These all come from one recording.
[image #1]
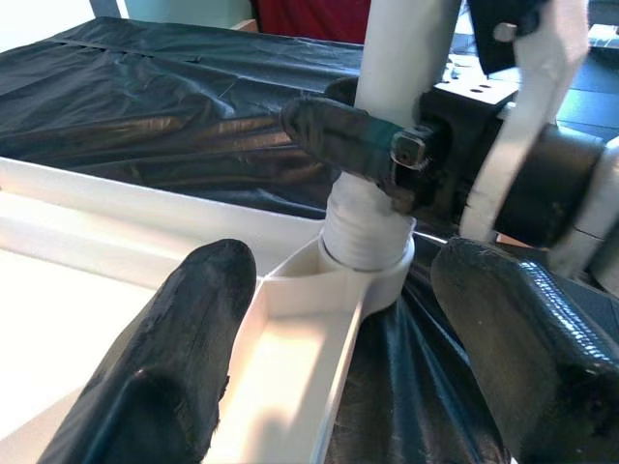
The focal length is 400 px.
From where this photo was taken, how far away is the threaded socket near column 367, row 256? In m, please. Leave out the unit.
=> 0.199
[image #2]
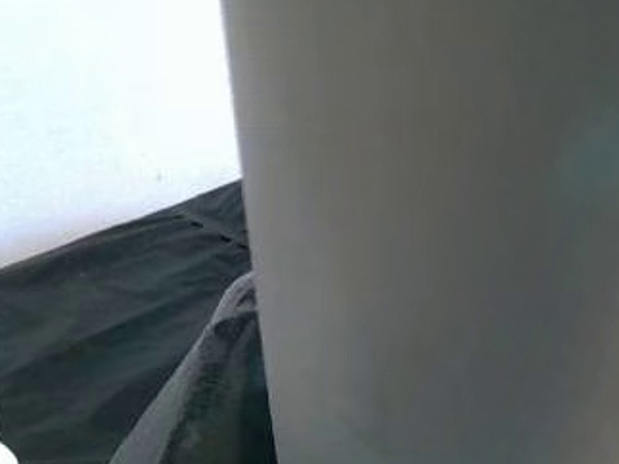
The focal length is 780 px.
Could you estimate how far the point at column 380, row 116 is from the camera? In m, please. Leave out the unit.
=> 0.049
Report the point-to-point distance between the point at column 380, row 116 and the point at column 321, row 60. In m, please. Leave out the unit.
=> 0.005
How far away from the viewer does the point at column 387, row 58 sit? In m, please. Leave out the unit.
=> 0.047
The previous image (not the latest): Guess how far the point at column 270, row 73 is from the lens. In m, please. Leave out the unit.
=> 0.556
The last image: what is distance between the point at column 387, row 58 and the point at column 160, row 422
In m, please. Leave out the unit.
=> 0.037
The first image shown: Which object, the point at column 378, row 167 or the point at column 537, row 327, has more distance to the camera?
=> point at column 378, row 167
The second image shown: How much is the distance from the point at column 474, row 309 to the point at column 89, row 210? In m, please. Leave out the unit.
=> 0.807
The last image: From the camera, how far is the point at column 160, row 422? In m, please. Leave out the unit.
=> 0.065
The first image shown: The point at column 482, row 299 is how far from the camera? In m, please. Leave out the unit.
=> 0.079
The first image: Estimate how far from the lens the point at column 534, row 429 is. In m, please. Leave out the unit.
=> 0.063
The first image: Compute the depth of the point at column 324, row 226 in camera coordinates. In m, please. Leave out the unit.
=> 0.218
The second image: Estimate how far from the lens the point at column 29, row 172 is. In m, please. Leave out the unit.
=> 0.759
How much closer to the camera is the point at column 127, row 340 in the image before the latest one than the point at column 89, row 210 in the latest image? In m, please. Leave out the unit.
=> 0.759
